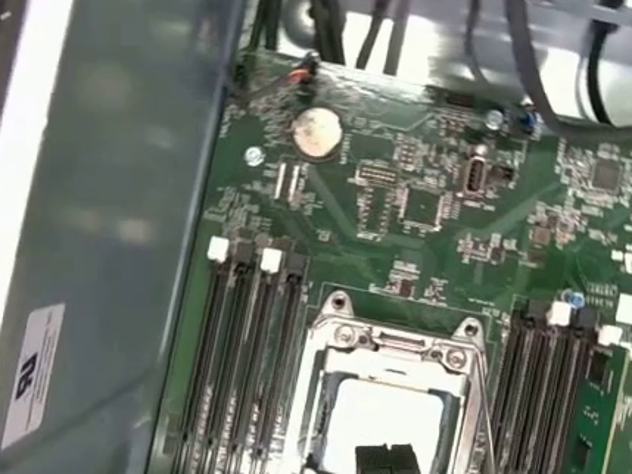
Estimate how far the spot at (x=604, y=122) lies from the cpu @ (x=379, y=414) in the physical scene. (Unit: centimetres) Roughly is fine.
Taking depth into account, the cpu @ (x=379, y=414) and the spot at (x=604, y=122) are 16cm apart.
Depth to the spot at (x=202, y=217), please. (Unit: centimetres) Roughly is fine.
Relative to the camera, the spot at (x=202, y=217) sits at a depth of 24cm.
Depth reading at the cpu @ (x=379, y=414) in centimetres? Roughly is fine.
The cpu @ (x=379, y=414) appears at a camera distance of 23cm.
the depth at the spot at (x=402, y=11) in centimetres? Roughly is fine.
From the viewpoint of this photo, the spot at (x=402, y=11) is 26cm away.
